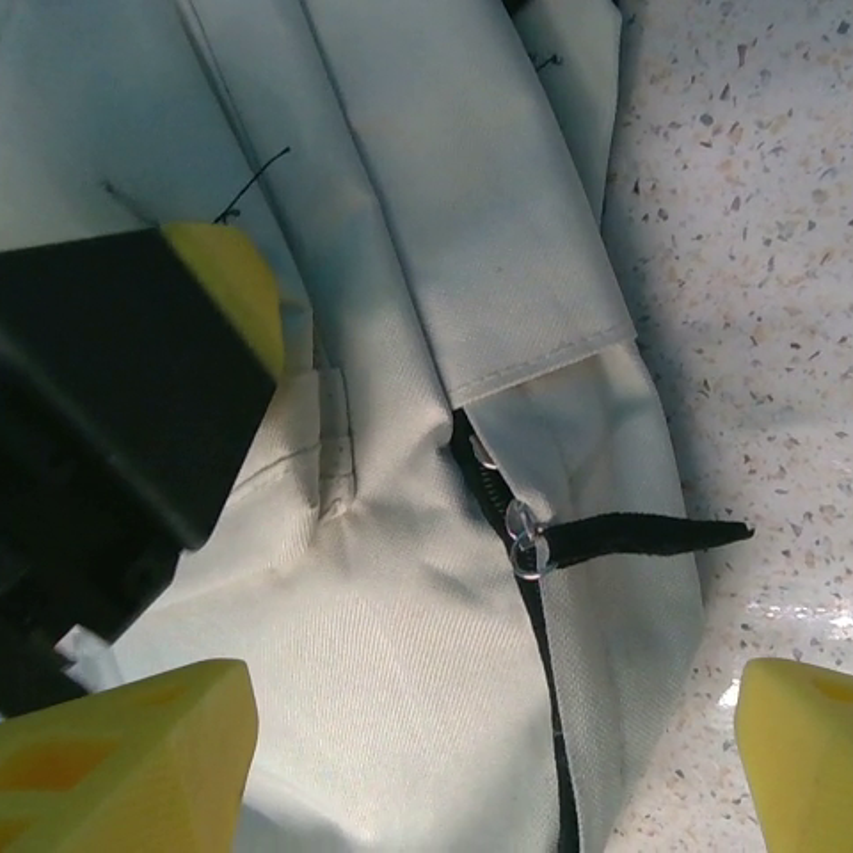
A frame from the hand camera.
How far forward along the tool axis does the bag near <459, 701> sit relative to the gripper's fingertips?
1) 9.2 cm
2) 4.5 cm
3) 6.4 cm
3

If I want the jaws centered on the bag vertically in the wrist view, how far up or down do I go?
1) 7.2 cm down
2) 7.2 cm up
1

Q: lateral offset of the bag from the end effector's fingertips.
0.8 cm to the left.

What is the current distance between the fingertips and the silver zipper slider near <526, 532>?
1) 13.0 cm
2) 6.4 cm
2

